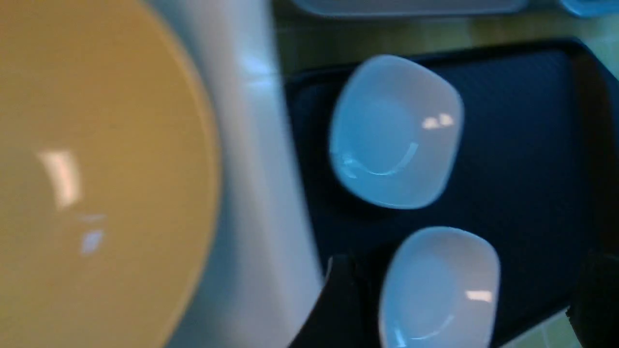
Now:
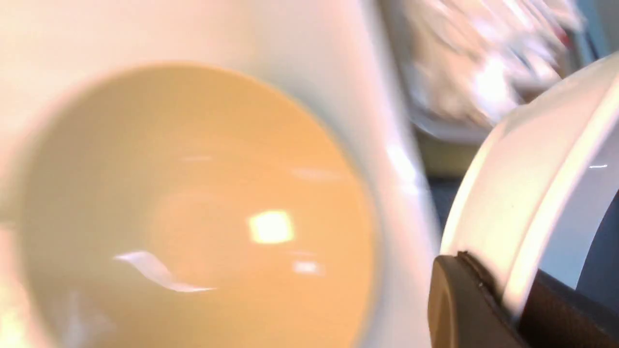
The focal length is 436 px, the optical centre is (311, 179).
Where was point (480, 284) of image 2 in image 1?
on the gripper
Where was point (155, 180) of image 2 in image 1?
out of view
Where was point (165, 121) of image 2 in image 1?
out of view
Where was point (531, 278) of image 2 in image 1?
moved
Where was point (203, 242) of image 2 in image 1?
out of view
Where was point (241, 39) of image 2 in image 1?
out of view
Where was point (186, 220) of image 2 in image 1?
out of view
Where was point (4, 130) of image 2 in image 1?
out of view
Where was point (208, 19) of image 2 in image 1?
out of view
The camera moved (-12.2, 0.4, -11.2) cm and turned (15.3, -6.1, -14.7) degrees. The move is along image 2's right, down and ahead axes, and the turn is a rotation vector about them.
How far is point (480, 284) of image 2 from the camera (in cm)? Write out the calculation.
Same point in image 1: it moves with the camera, so can't triangulate
Depth: about 9.9 cm
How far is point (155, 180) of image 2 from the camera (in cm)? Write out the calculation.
Same point in image 1: out of view, so can't triangulate
Depth: about 32.0 cm
